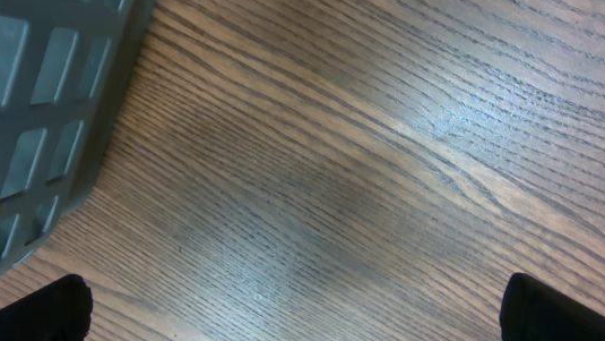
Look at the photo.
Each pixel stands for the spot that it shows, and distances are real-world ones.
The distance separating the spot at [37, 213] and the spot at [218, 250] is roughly 4 inches.
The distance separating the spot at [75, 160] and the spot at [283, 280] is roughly 5 inches.
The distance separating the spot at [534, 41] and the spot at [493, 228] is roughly 3 inches.
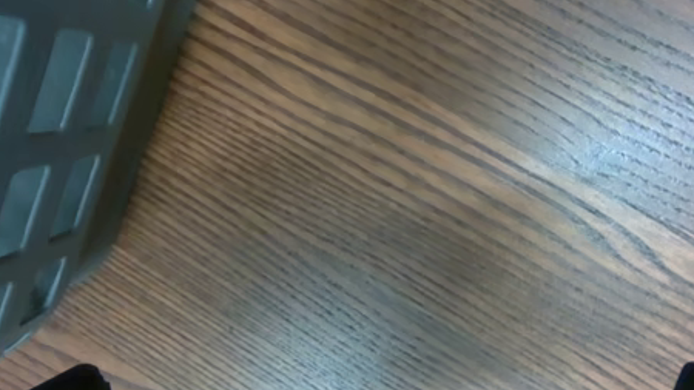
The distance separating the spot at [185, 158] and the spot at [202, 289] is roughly 2 inches.
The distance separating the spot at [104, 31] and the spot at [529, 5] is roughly 5 inches.
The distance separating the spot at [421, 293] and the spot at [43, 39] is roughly 6 inches.
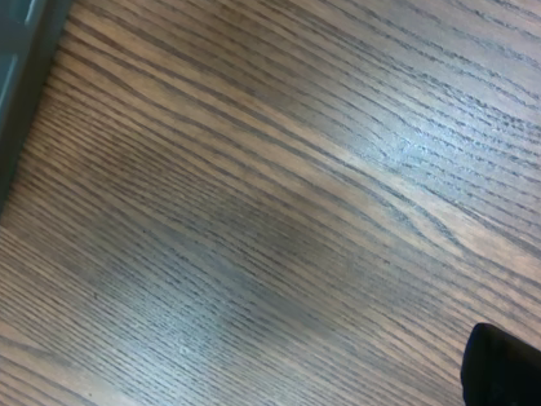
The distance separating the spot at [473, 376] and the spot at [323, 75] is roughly 5 inches.
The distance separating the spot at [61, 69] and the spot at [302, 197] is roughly 5 inches.
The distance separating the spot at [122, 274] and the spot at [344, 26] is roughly 6 inches.
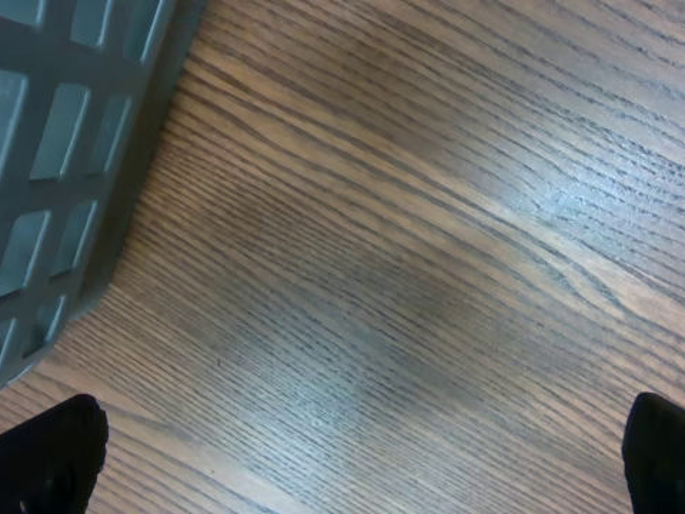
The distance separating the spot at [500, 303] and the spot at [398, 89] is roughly 4 inches.
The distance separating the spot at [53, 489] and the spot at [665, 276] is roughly 8 inches.
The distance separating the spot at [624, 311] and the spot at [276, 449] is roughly 6 inches.
